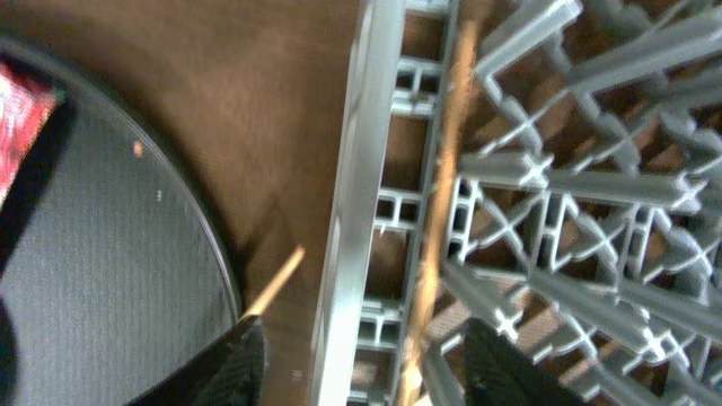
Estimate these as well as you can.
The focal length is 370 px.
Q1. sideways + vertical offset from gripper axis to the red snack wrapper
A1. 17 cm to the left; 4 cm up

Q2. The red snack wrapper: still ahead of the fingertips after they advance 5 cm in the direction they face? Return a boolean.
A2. True

